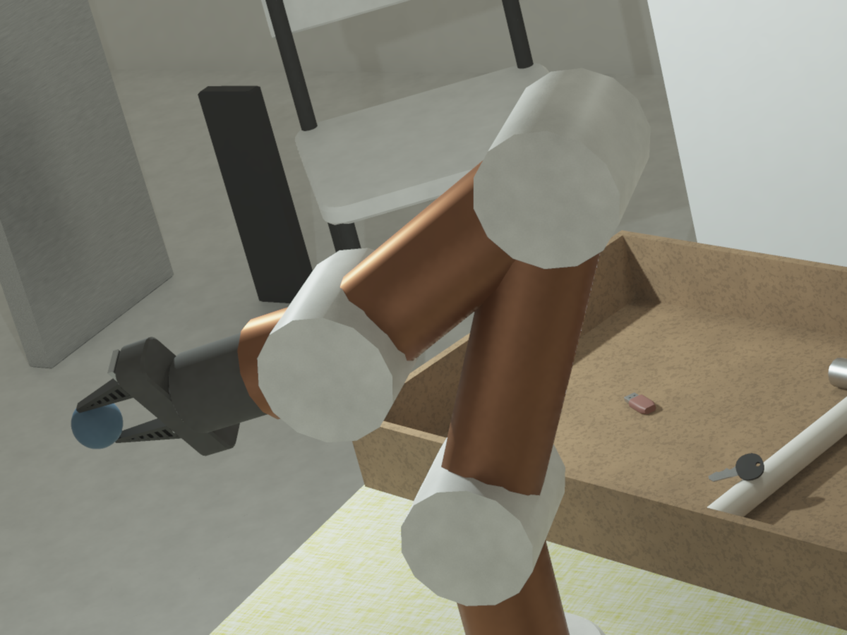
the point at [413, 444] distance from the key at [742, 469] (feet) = 1.0
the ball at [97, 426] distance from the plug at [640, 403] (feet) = 1.9
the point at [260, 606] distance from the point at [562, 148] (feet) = 2.2
